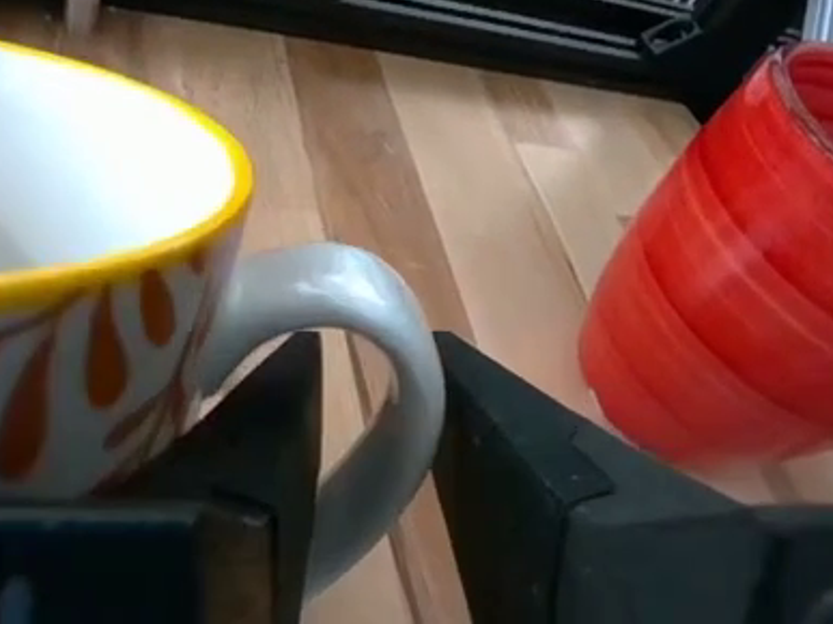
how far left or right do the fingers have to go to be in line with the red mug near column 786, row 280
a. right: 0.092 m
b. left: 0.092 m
a
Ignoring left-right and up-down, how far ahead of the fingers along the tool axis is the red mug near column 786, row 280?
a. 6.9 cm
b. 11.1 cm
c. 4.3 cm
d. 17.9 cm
c
